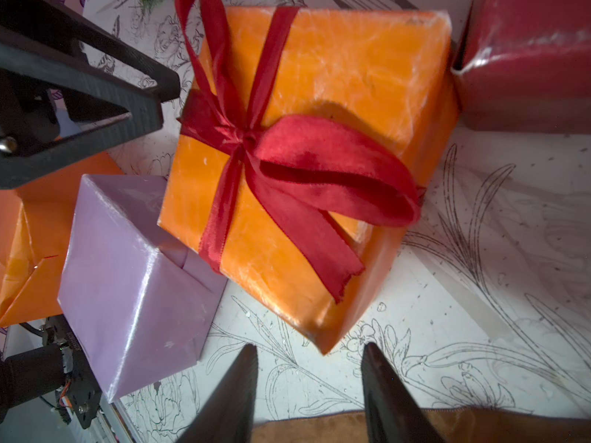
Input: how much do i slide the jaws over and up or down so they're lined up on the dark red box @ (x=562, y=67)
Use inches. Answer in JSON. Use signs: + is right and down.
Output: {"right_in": 3.0, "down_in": -3.6}
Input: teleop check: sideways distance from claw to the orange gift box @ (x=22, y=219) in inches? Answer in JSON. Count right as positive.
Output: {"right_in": -9.9}
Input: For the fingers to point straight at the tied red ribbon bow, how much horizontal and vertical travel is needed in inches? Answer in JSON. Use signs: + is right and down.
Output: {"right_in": 0.1, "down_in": -2.4}
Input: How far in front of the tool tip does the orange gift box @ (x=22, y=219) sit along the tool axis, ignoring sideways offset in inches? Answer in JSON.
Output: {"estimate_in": 5.1}
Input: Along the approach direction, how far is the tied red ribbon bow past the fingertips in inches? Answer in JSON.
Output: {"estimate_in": 1.0}
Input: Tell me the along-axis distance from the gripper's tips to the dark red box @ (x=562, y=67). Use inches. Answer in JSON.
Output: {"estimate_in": 1.0}
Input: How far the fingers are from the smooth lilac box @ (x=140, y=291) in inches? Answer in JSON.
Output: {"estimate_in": 5.6}
